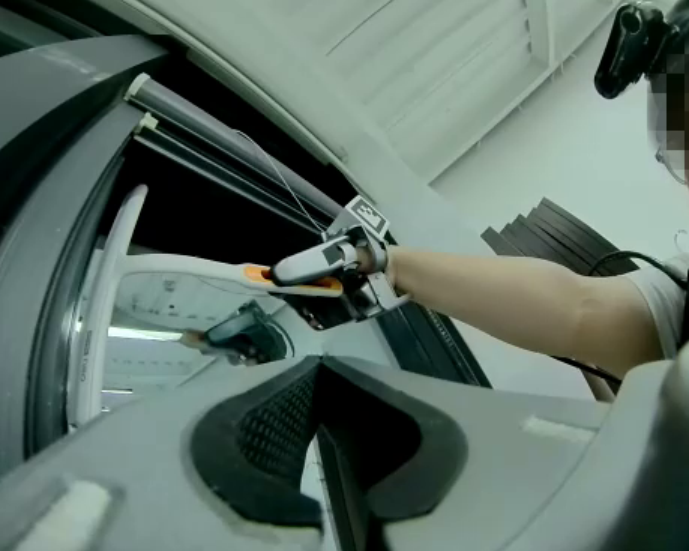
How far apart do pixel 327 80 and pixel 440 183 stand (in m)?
1.26

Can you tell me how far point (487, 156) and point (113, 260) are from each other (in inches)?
90.69

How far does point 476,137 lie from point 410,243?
5.896ft

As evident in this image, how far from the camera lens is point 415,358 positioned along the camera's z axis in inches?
27.50

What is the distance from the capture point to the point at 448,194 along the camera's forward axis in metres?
1.79

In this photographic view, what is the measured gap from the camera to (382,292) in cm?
27.4

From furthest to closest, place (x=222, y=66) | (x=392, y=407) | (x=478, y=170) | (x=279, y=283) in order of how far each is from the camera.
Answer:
(x=478, y=170) → (x=222, y=66) → (x=279, y=283) → (x=392, y=407)

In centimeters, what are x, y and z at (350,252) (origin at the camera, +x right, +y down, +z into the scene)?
(0.7, -2.5, 25.1)

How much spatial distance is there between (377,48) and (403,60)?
227 mm

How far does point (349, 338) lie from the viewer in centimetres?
82.7

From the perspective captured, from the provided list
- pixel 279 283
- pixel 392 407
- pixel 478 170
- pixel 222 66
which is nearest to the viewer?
pixel 392 407

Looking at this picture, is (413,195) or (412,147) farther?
(412,147)

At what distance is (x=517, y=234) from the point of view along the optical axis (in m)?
0.78

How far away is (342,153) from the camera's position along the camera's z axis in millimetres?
1132

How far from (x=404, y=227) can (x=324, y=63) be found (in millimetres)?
1129

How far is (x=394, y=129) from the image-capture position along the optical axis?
5.197 feet

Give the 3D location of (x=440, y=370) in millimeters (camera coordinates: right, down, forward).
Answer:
(291, 287, 656)

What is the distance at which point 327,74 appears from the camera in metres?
1.07

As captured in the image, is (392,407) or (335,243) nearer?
(392,407)

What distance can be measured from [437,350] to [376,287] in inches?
20.74

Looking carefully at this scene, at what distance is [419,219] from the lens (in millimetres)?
828

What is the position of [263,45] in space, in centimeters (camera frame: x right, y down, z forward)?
(-39.9, -121.5, 79.8)

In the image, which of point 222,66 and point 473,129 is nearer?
point 222,66
